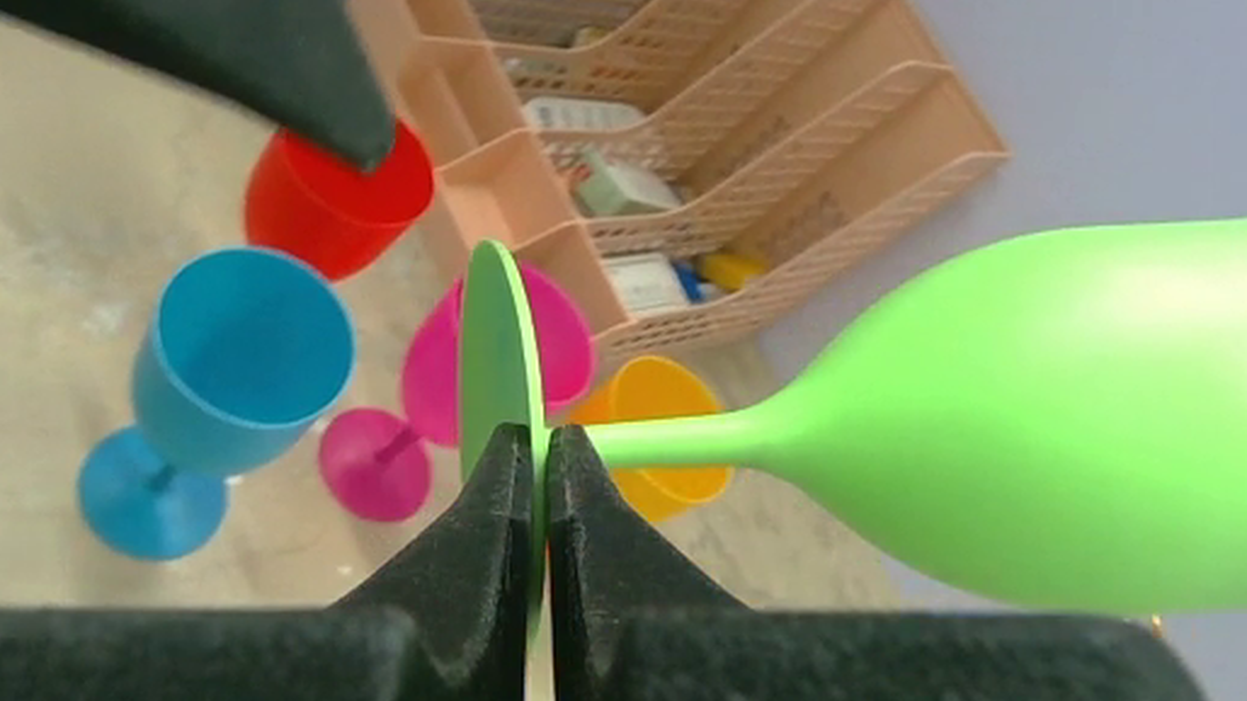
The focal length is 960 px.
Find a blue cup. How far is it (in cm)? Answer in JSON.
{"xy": [248, 350], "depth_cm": 43.7}
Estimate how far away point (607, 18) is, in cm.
88.4
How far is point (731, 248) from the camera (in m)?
0.873
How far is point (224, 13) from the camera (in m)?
0.164
